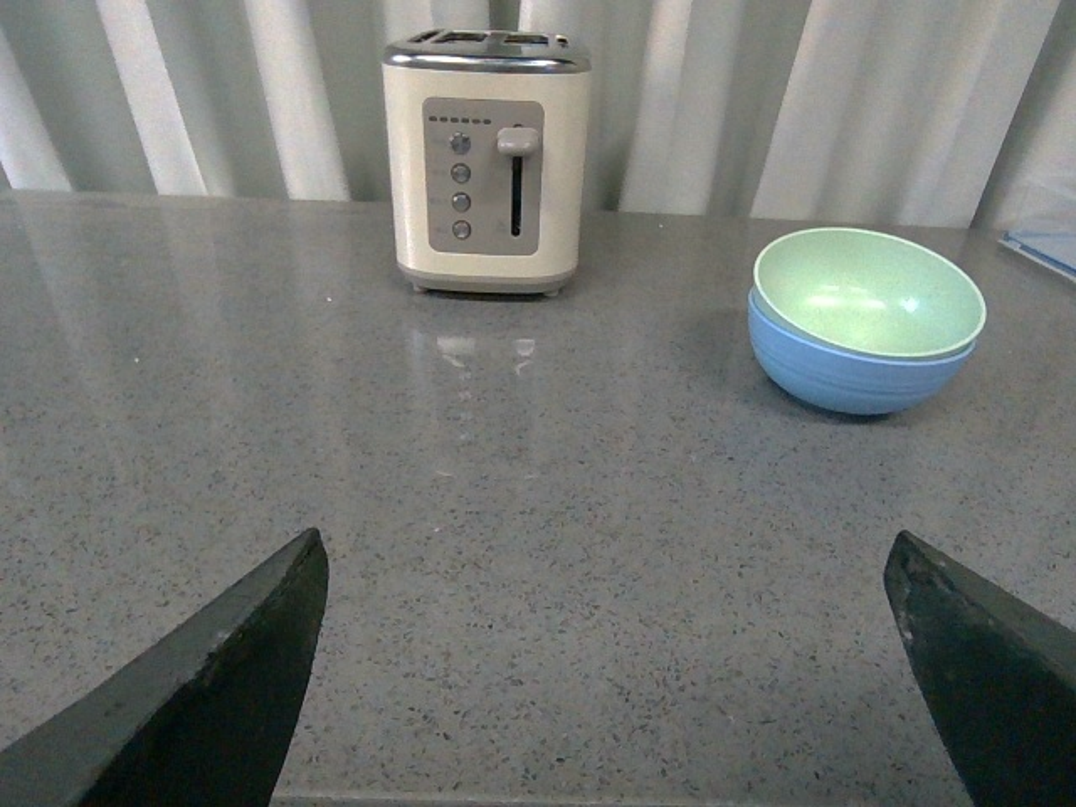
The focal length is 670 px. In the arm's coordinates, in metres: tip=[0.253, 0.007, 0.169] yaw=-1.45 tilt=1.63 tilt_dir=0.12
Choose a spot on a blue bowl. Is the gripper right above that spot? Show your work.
Blue bowl: pixel (834, 379)
Where the gripper would land: below the image
Error right in the image ≈ 0.166 m
Error up in the image ≈ 0.269 m
Image right, in the arm's axes = (cos(yaw), sin(yaw)) = (cos(-1.45), sin(-1.45)) = (0.121, -0.993)
Image up, in the arm's axes = (-sin(yaw), cos(yaw)) = (0.993, 0.121)
Move = error right × image right + error up × image up = 0.166 × (0.121, -0.993) + 0.269 × (0.993, 0.121) = (0.287, -0.132) m
Goal = tip + move = (0.253, 0.007) + (0.287, -0.132) = (0.540, -0.125) m
Length of the move = √(0.287² + (-0.132)²) = 0.316 m
Lined up (within 0.02 m)? 0.316 ≥ 0.02, so no
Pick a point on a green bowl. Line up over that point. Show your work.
Green bowl: pixel (868, 293)
Where the gripper would land: below the image
Error right in the image ≈ 0.222 m
Error up in the image ≈ 0.364 m
Image right, in the arm's axes = (cos(yaw), sin(yaw)) = (cos(-1.45), sin(-1.45)) = (0.121, -0.993)
Image up, in the arm's axes = (-sin(yaw), cos(yaw)) = (0.993, 0.121)
Move = error right × image right + error up × image up = 0.222 × (0.121, -0.993) + 0.364 × (0.993, 0.121) = (0.388, -0.176) m
Goal = tip + move = (0.253, 0.007) + (0.388, -0.176) = (0.641, -0.169) m
Length of the move = √(0.388² + (-0.176)²) = 0.426 m
Lined up already (within 0.02 m)? 0.426 ≥ 0.02, so no
